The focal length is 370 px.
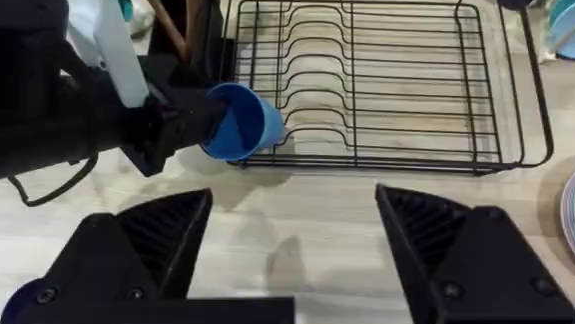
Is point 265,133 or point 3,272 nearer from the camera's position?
point 265,133

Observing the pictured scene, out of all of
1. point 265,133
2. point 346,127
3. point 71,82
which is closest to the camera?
point 71,82

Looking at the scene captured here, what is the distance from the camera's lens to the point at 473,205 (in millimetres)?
471

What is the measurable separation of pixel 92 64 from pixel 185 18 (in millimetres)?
273

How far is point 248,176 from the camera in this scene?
0.490m

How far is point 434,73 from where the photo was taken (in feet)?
1.747

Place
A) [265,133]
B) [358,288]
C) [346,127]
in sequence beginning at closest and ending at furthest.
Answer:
[265,133] < [358,288] < [346,127]

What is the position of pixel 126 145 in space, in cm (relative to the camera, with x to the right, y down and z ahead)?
(-12.5, -1.3, 28.5)

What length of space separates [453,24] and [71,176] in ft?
1.959

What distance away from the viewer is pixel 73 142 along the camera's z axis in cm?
23.4

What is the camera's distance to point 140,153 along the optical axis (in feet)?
0.929

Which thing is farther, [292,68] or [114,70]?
[292,68]

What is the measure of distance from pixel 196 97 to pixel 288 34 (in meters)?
0.292

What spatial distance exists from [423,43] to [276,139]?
308mm

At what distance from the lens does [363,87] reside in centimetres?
52.8

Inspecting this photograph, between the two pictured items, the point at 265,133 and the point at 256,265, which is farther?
the point at 256,265

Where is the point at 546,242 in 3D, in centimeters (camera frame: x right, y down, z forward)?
(32.4, 10.1, 45.5)

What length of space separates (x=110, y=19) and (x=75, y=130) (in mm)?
75

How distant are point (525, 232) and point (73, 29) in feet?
1.701

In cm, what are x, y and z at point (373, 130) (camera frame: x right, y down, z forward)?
(12.0, -4.4, 50.6)

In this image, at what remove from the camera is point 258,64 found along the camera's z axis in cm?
54.1

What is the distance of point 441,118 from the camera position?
51.0 cm

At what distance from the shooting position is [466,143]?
0.497 meters
